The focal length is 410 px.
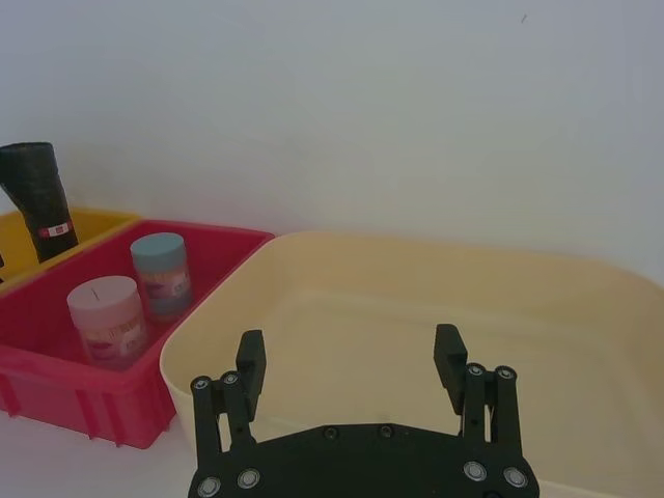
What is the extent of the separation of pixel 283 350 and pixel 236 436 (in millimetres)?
262

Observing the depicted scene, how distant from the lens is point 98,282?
0.33 metres

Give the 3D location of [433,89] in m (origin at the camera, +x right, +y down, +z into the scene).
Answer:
(0.087, -0.141, 0.358)

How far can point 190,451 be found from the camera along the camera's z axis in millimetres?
288

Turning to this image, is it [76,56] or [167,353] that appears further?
[76,56]

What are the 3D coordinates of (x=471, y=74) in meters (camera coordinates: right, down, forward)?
(0.117, -0.149, 0.345)

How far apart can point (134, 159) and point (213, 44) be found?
0.17 m

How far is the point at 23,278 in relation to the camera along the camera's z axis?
1.168 feet

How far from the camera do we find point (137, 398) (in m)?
0.26

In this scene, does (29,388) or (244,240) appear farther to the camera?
(244,240)

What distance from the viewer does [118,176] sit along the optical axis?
1.634 ft

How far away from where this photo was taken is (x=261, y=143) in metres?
0.43

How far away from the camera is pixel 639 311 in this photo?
344mm

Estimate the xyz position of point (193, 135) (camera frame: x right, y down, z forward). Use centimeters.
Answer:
(-15.5, -12.6, 44.8)

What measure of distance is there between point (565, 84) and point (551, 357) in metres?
0.23

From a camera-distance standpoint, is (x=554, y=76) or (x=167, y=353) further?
(x=554, y=76)

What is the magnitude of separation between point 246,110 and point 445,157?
0.20 meters

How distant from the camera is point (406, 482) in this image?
0.312 feet

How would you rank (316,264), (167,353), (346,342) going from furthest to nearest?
(316,264), (346,342), (167,353)

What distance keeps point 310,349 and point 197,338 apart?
0.12 metres

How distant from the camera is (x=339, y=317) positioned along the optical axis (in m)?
0.42

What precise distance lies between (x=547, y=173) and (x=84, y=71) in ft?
1.62

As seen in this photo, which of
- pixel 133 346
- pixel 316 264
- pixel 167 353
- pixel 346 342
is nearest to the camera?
pixel 167 353
